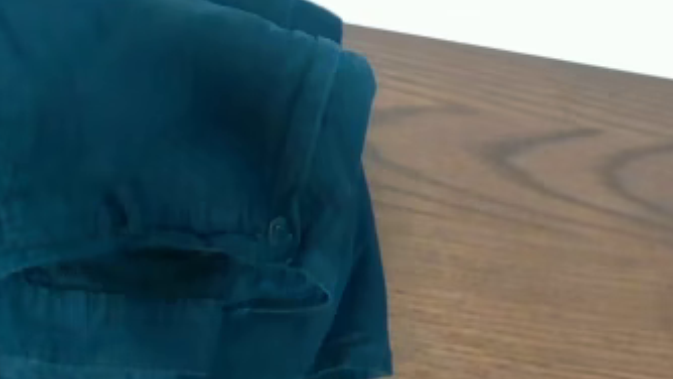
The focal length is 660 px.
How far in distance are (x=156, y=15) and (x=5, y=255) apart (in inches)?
6.53

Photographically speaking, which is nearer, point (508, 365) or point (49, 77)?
point (49, 77)

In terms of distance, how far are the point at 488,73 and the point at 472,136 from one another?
0.209 ft

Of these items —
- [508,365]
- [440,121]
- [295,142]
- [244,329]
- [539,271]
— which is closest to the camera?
[244,329]

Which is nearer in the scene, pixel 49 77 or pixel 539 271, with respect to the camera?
pixel 49 77

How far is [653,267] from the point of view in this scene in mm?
493

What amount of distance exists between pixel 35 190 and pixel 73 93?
2.48 inches

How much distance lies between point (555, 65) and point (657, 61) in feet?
0.276

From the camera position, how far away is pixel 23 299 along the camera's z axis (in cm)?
31.8

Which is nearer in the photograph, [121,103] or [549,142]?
[121,103]

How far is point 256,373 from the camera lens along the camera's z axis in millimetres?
351

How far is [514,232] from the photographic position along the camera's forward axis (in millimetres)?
480

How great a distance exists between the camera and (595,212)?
0.504 metres

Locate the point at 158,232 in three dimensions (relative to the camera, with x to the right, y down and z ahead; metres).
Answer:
(-0.100, 0.024, 0.361)

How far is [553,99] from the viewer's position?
21.47 inches

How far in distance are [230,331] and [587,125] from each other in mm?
342

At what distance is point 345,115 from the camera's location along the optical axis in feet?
1.302

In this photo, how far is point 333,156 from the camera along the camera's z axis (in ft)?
1.262

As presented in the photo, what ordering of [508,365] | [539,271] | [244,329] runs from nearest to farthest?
[244,329], [508,365], [539,271]

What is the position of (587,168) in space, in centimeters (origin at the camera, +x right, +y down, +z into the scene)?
(19.2, -1.5, 52.2)

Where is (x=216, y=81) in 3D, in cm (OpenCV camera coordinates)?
(-7.1, -6.3, 38.9)

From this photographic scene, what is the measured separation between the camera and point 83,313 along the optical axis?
0.330m

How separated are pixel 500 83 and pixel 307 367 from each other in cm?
29.4
